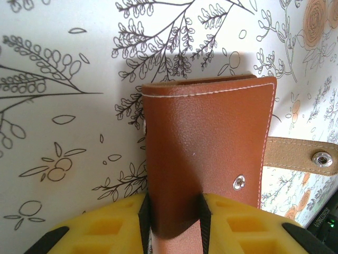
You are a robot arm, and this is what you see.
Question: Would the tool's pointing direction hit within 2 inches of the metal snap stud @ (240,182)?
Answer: Yes.

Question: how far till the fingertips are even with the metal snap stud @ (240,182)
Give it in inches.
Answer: Measured along the approach axis, the fingertips are short of the metal snap stud @ (240,182) by 0.6 inches.

